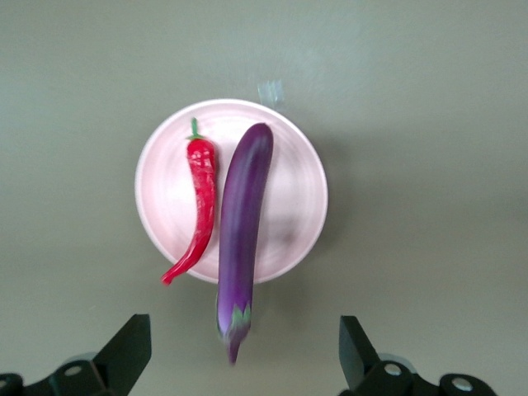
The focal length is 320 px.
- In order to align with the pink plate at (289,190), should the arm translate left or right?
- right
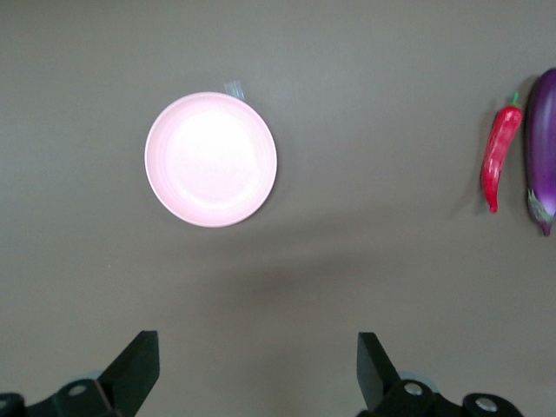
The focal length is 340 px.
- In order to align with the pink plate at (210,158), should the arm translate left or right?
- left
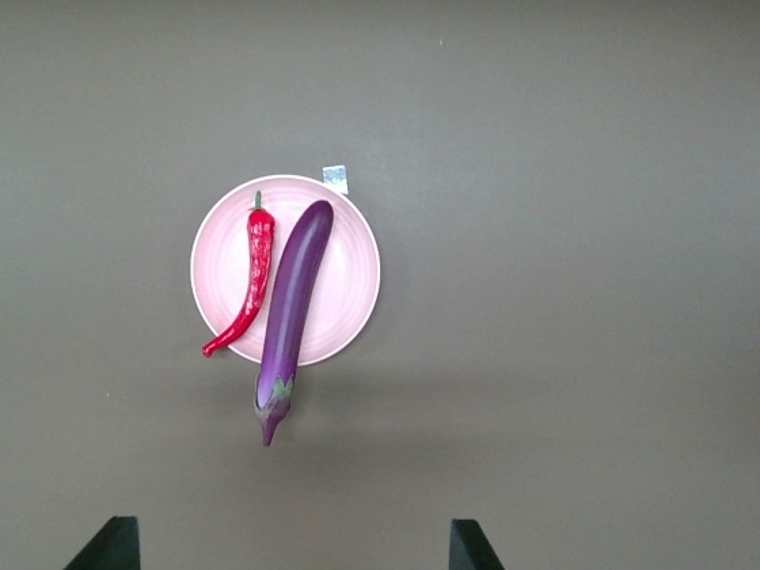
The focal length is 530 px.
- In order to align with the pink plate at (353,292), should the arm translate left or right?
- right
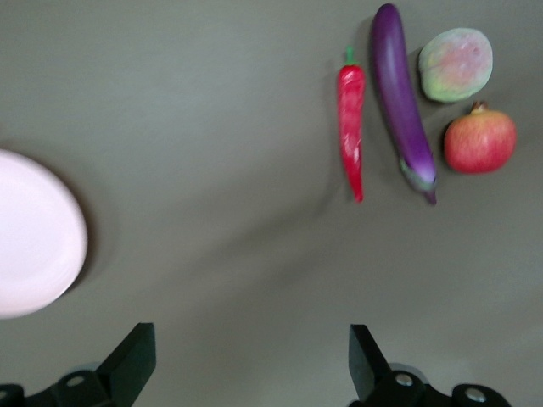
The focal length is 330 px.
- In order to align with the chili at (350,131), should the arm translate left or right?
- right
